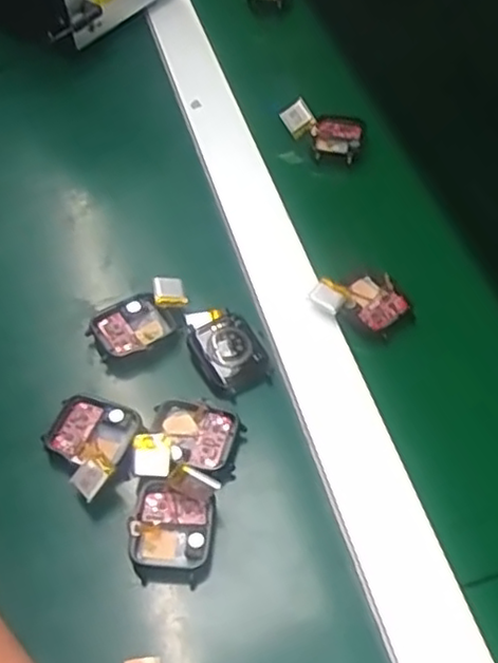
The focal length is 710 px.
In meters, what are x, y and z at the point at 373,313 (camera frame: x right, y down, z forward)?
(0.072, -0.010, 0.413)

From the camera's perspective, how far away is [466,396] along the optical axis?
59.7cm

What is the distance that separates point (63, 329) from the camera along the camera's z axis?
40.8 cm

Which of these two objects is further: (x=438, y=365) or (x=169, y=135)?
(x=438, y=365)

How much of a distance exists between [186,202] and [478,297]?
0.788 ft

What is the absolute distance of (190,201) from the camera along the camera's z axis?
0.542 meters

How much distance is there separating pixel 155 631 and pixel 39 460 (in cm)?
10.7

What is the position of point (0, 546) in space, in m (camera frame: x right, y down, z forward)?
(-0.117, 0.102, 0.331)

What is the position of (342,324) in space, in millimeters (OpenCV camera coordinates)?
(53, -4, 409)

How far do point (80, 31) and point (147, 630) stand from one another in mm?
430

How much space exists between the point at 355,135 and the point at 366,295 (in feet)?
0.466

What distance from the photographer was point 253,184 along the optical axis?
23.55 inches

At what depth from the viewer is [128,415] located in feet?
1.186

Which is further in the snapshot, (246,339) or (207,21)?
(207,21)

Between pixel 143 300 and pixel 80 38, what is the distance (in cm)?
25.5

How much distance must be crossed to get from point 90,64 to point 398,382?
0.349 metres

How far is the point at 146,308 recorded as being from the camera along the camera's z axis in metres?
0.404

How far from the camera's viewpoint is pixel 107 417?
361 millimetres

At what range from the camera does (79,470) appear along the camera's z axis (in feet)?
1.110

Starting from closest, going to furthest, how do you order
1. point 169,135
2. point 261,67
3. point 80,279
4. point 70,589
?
point 70,589
point 80,279
point 169,135
point 261,67

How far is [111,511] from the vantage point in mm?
358

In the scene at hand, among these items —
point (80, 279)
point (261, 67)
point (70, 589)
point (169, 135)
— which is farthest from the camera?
point (261, 67)

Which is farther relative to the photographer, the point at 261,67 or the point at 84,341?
the point at 261,67
